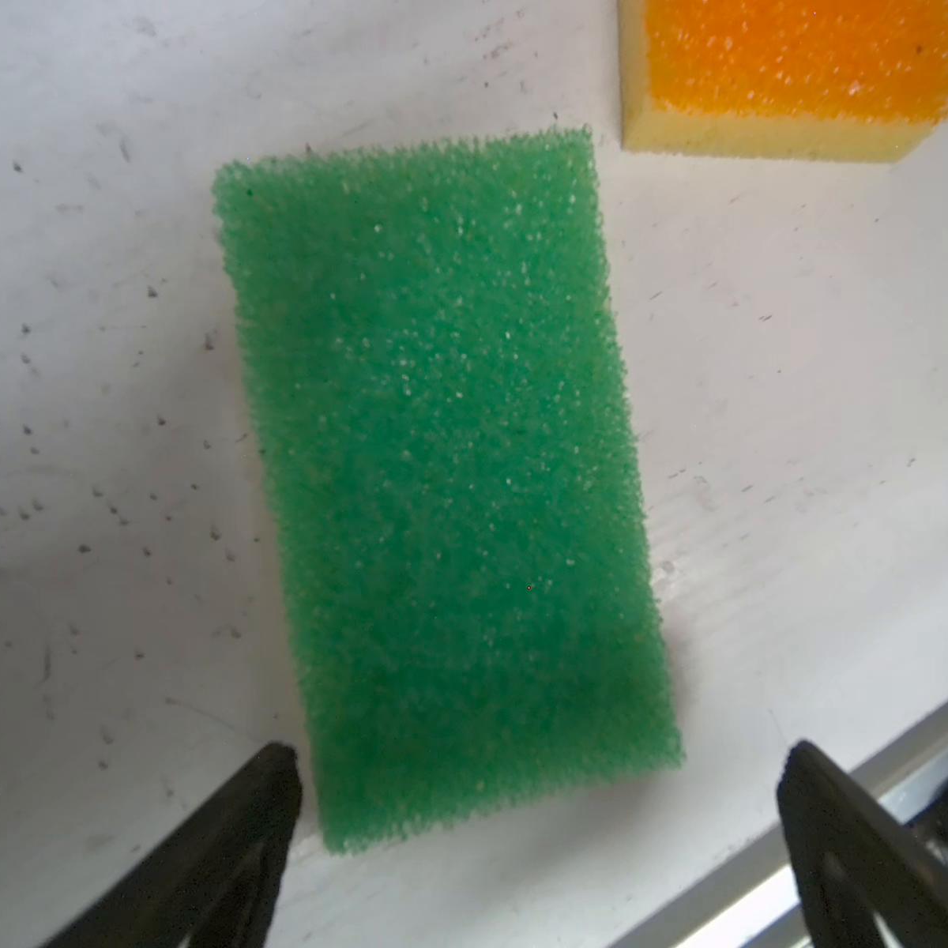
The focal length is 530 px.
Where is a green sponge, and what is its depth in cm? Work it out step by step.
Position in the image: (445, 483)
Edges: (272, 510), (636, 456)
Apparent span = √((636 - 272)² + (510 - 456)²) = 368 px
Actual span ≈ 6.5 cm
Distance from the camera = focal length · actual span / apparent span = 530 · 6.5 / 368 = 9.4 cm
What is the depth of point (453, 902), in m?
0.115
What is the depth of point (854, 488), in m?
0.127
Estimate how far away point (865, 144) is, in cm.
11.9
